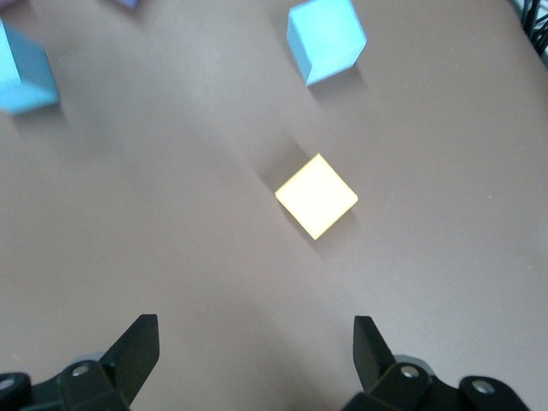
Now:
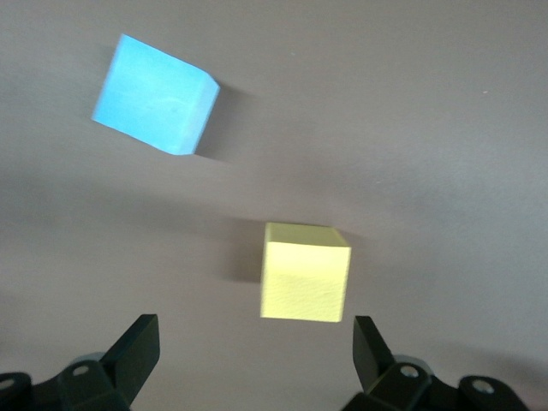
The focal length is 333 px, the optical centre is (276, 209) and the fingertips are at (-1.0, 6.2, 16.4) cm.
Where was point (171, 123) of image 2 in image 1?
[327, 51]
